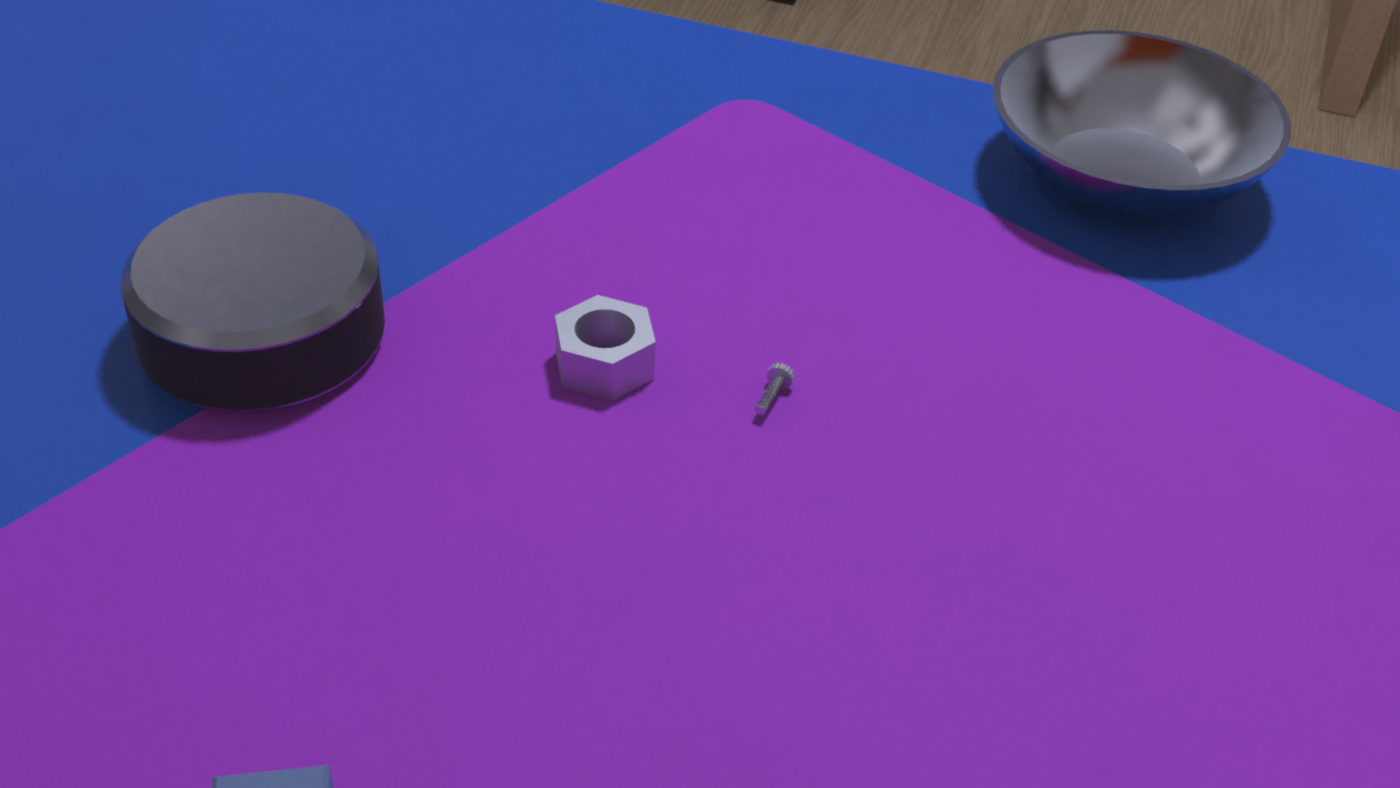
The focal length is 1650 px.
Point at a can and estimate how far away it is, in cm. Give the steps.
Location: (254, 301)
Edges: (129, 323), (380, 281)
Span in pixels = sqrt((380 - 129)^2 + (323 - 281)^2) = 254 px
True span ≈ 8.1 cm
Depth = focal length * true span / span in pixels = 1650 * 8.1 / 254 = 52.6 cm
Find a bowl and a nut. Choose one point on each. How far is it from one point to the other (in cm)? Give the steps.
Bowl: at (1139, 122), depth ≈ 69.7 cm
Nut: at (605, 363), depth ≈ 55.4 cm
Gap in the image plane ≈ 24.1 cm
Depth gap = 69.7 - 55.4 = 14.3 cm
Straight-line distance = sqrt(gap in the image plane^2 + depth gap^2) = sqrt(24.1^2 + 14.3^2) = 28.0 cm
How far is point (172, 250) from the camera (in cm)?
55.9
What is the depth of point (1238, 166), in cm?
66.1
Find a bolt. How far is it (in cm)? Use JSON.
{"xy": [777, 382], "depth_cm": 56.5}
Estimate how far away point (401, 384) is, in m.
0.57
